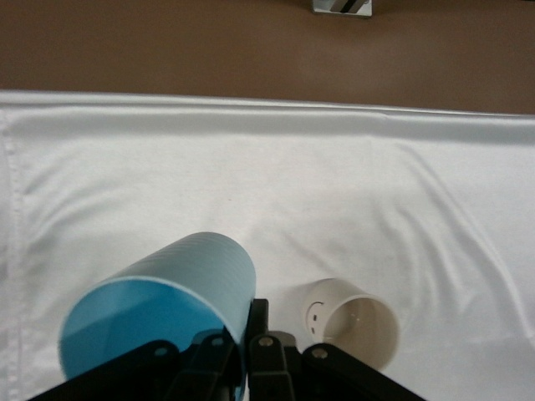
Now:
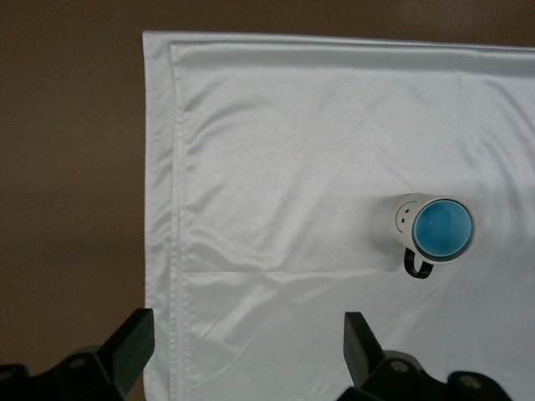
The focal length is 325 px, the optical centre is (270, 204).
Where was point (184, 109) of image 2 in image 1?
[23, 191]
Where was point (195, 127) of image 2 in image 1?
[40, 215]
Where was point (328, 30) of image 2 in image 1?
[214, 89]
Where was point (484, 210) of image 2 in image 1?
[410, 288]
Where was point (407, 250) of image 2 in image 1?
hidden
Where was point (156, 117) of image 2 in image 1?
out of view
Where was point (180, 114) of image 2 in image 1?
[18, 199]
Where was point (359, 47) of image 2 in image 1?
[252, 109]
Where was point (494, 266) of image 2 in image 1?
[428, 351]
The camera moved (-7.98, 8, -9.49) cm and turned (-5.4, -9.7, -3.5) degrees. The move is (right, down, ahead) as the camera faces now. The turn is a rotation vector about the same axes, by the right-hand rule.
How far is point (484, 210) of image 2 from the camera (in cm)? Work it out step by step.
In image 1: (410, 288)
Lens distortion: small
With the camera's turn undone = (410, 288) rotated by (5.4, 9.7, 3.5) degrees = (472, 273)
Shift in y = 273 - 210 = 63 px
Pixels from centre = 273 - 204 = 69 px
Depth = (focal length * move down - pixels from centre * move ahead) / shift = (325 * 8 - 69 * (-9.49)) / 63 = (2600 - (-654.81)) / 63 = 3254.81 / 63 = 51.7 cm
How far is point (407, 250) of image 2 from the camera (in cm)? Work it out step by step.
In image 1: hidden, so can't triangulate
Estimated depth: about 50.6 cm
